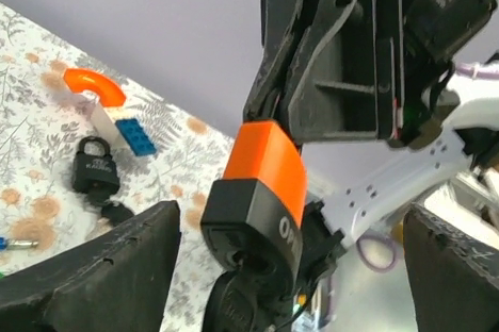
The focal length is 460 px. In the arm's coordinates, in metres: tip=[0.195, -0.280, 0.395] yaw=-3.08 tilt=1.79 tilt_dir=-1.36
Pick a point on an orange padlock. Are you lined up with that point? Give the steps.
Orange padlock: pixel (263, 172)
Spot straight below the gripper: (287, 211)
Offset right in the picture ~ -0.015 m
Offset up in the picture ~ -0.004 m
Picture right, in the arm's axes = (cos(yaw), sin(yaw)) = (cos(-3.08), sin(-3.08)) = (-0.998, -0.062)
Picture up, in the arm's axes = (-sin(yaw), cos(yaw)) = (0.062, -0.998)
Move = offset right * picture right + offset up * picture up = -0.015 * (-0.998, -0.062) + (-0.004) * (0.062, -0.998) = (0.015, 0.005) m
Target = tip + move = (0.195, -0.280) + (0.015, 0.005) = (0.210, -0.275) m
Length of the move = sqrt(0.015**2 + 0.005**2) = 0.016 m
Lined up (within 0.02 m)? 0.016 < 0.02, so yes
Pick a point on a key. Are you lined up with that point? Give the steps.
Key: pixel (232, 302)
Spot straight below the gripper: (287, 211)
Offset right in the picture ~ -0.007 m
Offset up in the picture ~ -0.028 m
Picture right, in the arm's axes = (cos(yaw), sin(yaw)) = (cos(-3.08), sin(-3.08)) = (-0.998, -0.062)
Picture up, in the arm's axes = (-sin(yaw), cos(yaw)) = (0.062, -0.998)
Move = offset right * picture right + offset up * picture up = -0.007 * (-0.998, -0.062) + (-0.028) * (0.062, -0.998) = (0.005, 0.028) m
Target = tip + move = (0.195, -0.280) + (0.005, 0.028) = (0.200, -0.252) m
Length of the move = sqrt(0.005**2 + 0.028**2) = 0.028 m
Lined up (within 0.02 m)? 0.028 >= 0.02, so no
